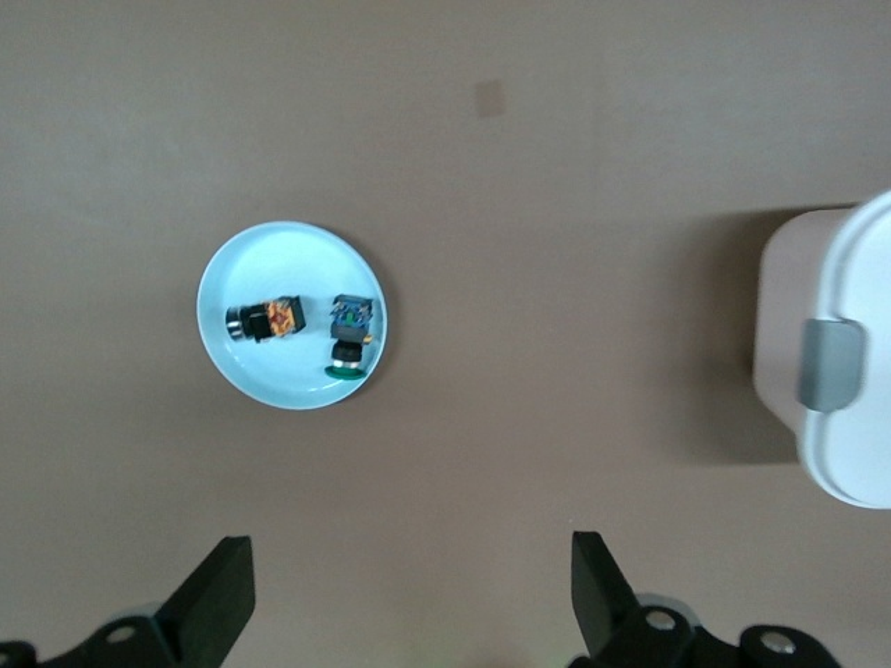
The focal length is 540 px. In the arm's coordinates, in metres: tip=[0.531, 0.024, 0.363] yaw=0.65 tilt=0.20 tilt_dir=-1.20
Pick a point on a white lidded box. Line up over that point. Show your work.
White lidded box: at (840, 365)
Spot straight below the gripper: (460, 297)
Error right in the picture ≈ 0.266 m
Error up in the picture ≈ -0.017 m
Picture right, in the arm's axes = (cos(yaw), sin(yaw)) = (cos(0.65), sin(0.65)) = (0.796, 0.605)
Picture up, in the arm's axes = (-sin(yaw), cos(yaw)) = (-0.605, 0.796)
Move = error right × picture right + error up × picture up = 0.266 × (0.796, 0.605) + (-0.017) × (-0.605, 0.796) = (0.222, 0.147) m
New position = tip + move = (0.531, 0.024) + (0.222, 0.147) = (0.753, 0.171) m
Length of the move = √(0.222² + 0.147²) = 0.266 m
Lined up already (within 0.02 m)? 0.266 ≥ 0.02, so no
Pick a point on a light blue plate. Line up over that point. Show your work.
Light blue plate: at (280, 256)
Spot straight below the gripper: (460, 297)
Error right in the picture ≈ -0.172 m
Error up in the picture ≈ 0.043 m
Picture right, in the arm's axes = (cos(yaw), sin(yaw)) = (cos(0.65), sin(0.65)) = (0.796, 0.605)
Picture up, in the arm's axes = (-sin(yaw), cos(yaw)) = (-0.605, 0.796)
Move = error right × picture right + error up × picture up = -0.172 × (0.796, 0.605) + 0.043 × (-0.605, 0.796) = (-0.163, -0.070) m
New position = tip + move = (0.531, 0.024) + (-0.163, -0.070) = (0.368, -0.046) m
Length of the move = √((-0.163)² + (-0.070)²) = 0.177 m
Lined up already (within 0.02 m)? 0.177 ≥ 0.02, so no
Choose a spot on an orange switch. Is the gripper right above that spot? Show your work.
Orange switch: at (267, 320)
Spot straight below the gripper: (460, 297)
Error right in the picture ≈ -0.180 m
Error up in the picture ≈ -0.014 m
Picture right, in the arm's axes = (cos(yaw), sin(yaw)) = (cos(0.65), sin(0.65)) = (0.796, 0.605)
Picture up, in the arm's axes = (-sin(yaw), cos(yaw)) = (-0.605, 0.796)
Move = error right × picture right + error up × picture up = -0.180 × (0.796, 0.605) + (-0.014) × (-0.605, 0.796) = (-0.135, -0.120) m
New position = tip + move = (0.531, 0.024) + (-0.135, -0.120) = (0.396, -0.096) m
Length of the move = √((-0.135)² + (-0.120)²) = 0.181 m
Lined up (within 0.02 m)? 0.181 ≥ 0.02, so no
